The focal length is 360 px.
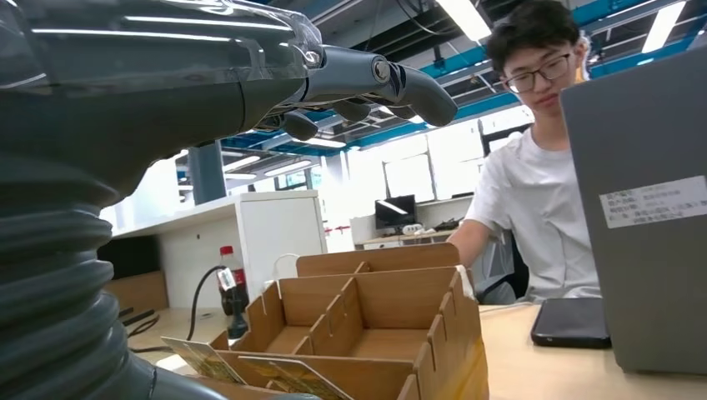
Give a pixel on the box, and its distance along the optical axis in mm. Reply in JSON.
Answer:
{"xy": [375, 321], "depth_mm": 339}

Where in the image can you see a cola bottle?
[239,277]

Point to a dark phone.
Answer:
(571, 322)

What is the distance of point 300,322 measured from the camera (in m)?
0.383

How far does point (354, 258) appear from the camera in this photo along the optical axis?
369 millimetres
